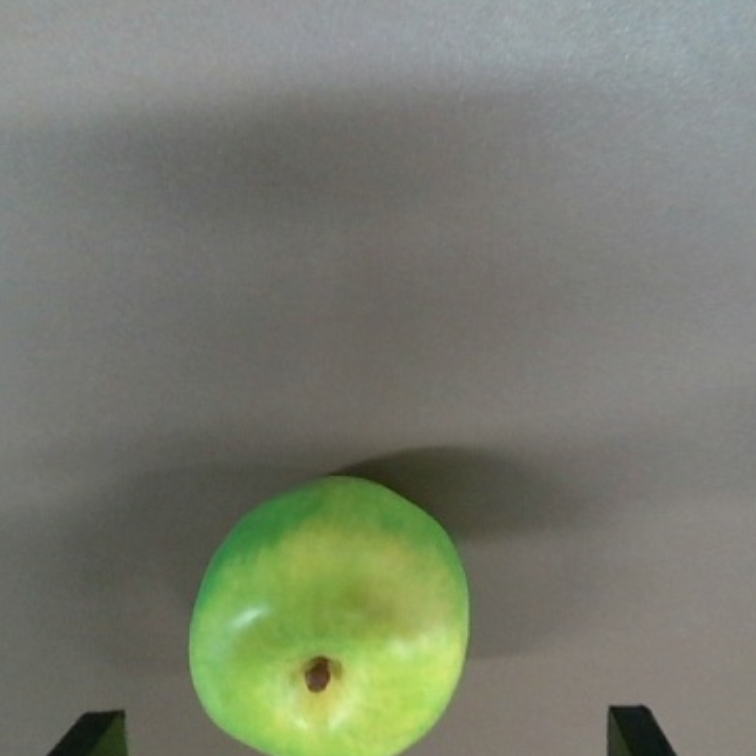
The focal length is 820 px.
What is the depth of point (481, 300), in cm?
23.8
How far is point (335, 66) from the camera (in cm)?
21.5
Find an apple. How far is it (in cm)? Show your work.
Pixel: (329, 613)
Edge pixels: (206, 569), (458, 677)
Size in the image = √((458 - 206)² + (677 - 569)²) = 274 px
Physical size ≈ 7.5 cm
Distance = focal length · physical size / size in the image = 820 · 7.5 / 274 = 22.4 cm
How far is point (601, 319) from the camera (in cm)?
23.7
